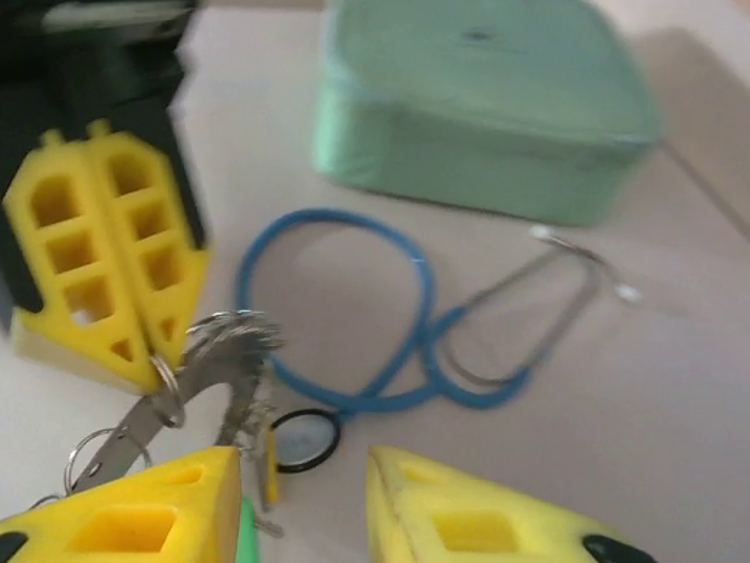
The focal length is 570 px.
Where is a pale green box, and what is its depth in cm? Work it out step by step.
Location: (476, 92)
Edge pixels: (325, 67), (660, 125)
Apparent size = √((660 - 325)² + (125 - 67)²) = 340 px
Physical size ≈ 24.7 cm
Depth = focal length × physical size / apparent size = 570 × 24.7 / 340 = 41.4 cm
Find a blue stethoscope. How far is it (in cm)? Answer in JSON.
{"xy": [424, 333], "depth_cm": 36.8}
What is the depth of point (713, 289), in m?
0.43
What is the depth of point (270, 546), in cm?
27.8
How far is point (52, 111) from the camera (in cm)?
13.1
